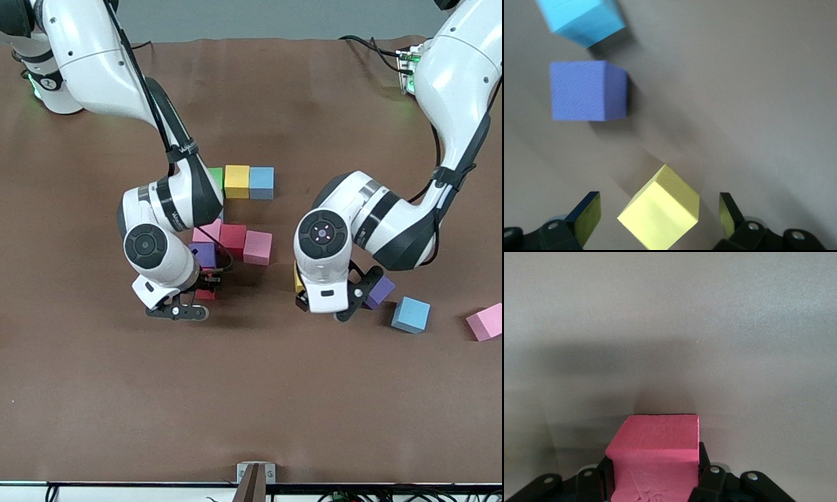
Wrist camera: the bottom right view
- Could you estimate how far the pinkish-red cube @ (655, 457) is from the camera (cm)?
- 12 cm.
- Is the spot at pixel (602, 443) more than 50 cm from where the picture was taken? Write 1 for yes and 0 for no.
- 0
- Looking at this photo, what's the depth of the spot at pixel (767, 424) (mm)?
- 176 mm, roughly.
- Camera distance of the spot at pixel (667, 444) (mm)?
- 128 mm.
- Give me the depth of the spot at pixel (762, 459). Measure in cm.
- About 18 cm.
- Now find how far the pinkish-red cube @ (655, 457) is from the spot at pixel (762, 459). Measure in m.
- They're about 0.11 m apart.
